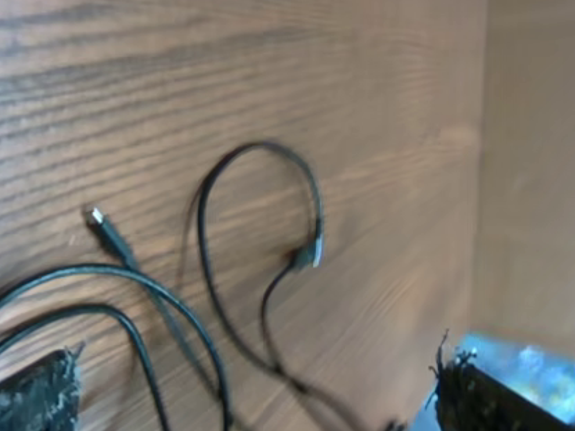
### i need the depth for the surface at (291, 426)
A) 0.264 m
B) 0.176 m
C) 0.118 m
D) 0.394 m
D

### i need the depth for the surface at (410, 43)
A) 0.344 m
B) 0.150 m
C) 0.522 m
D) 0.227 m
C

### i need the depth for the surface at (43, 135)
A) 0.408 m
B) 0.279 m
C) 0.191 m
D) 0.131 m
C

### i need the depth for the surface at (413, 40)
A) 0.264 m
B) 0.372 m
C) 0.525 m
C

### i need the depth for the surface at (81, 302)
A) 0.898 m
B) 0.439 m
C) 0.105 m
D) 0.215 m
D

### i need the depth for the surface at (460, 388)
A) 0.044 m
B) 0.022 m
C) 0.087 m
C

